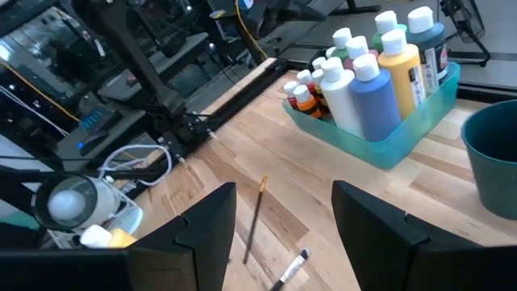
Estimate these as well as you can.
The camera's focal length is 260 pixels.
which way do i move the gripper sideways to line up with the thin brush at 264,178? -> left
From the camera's point of view, does the thin brush at 264,178 need to move closer or farther to get to the white cap at 421,21? -> closer
The white cap at 421,21 is where the thin brush at 264,178 has to end up. Which way does it move, left or right? -> right
If the green bottle at 386,23 were picked up and set down at the thin brush at 264,178, which way would it have moved across the image: left or right? -> left
in the photo, does the green bottle at 386,23 have to go down or up to get to the thin brush at 264,178? -> down
